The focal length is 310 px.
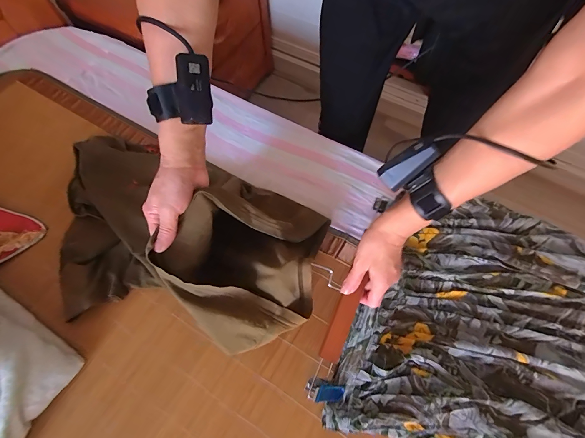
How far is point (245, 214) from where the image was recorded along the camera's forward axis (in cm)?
45.2

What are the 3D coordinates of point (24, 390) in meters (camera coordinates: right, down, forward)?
(-0.374, 0.240, 0.431)

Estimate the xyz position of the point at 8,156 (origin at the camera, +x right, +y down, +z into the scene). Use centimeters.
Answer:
(-62.7, -13.8, 67.7)

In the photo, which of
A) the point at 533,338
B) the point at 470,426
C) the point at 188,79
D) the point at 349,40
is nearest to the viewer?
the point at 188,79

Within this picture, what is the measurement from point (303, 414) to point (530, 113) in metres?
0.48

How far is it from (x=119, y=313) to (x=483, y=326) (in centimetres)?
61.1

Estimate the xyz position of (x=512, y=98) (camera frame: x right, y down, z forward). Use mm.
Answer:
(220, -121, 309)

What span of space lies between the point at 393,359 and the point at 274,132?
52.0 cm

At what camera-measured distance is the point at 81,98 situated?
754 mm

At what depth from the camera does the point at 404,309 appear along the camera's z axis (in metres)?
0.52

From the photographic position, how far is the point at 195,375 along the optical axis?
1.622 ft

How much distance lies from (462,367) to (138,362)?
0.52 meters

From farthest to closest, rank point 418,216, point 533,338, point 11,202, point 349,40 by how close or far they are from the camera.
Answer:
point 11,202 → point 349,40 → point 533,338 → point 418,216

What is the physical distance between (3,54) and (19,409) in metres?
0.88

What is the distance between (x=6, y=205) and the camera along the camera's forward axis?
2.026ft

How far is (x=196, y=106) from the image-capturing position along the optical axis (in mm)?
324

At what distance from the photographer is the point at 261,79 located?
1.40m

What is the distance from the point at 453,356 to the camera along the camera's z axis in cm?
48.6

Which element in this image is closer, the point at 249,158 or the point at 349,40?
the point at 349,40

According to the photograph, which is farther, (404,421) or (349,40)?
(349,40)

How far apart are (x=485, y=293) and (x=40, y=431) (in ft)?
2.38

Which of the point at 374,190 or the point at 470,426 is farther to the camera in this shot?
the point at 374,190

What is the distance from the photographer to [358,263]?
0.42 m
